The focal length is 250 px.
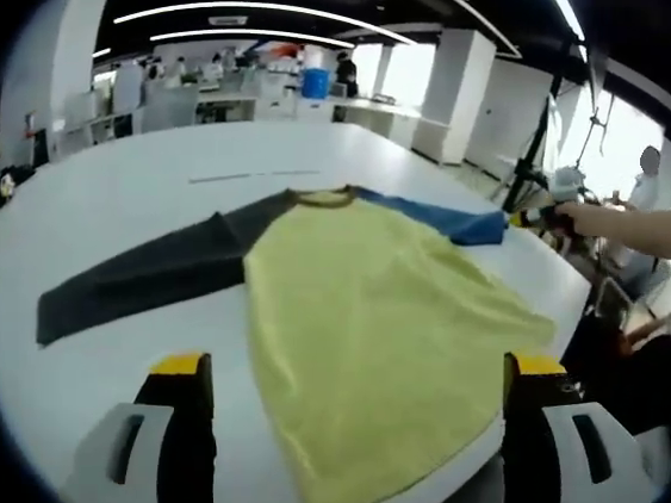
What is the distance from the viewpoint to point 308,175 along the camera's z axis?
51.7 cm

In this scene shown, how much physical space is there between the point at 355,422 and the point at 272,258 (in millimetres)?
202

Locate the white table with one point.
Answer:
(109, 197)

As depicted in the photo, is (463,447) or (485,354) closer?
(463,447)

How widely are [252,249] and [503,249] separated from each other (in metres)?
0.442

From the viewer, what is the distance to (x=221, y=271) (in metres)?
0.267

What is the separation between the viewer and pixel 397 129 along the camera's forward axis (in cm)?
286.8

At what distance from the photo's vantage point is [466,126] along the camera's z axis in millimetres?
3739

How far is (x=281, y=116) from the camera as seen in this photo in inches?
83.61

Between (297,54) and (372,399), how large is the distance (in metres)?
6.769

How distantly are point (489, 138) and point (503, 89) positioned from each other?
110.6 centimetres

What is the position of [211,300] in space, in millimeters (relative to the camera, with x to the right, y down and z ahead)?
(-128, 50, 235)

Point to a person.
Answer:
(646, 185)

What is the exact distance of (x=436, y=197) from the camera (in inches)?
21.74

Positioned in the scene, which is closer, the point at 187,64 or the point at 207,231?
the point at 207,231

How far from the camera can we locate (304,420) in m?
0.161

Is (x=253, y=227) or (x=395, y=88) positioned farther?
(x=395, y=88)

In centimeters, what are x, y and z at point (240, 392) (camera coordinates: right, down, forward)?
(-7.9, 11.2, 17.0)

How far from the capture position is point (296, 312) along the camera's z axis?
9.52 inches
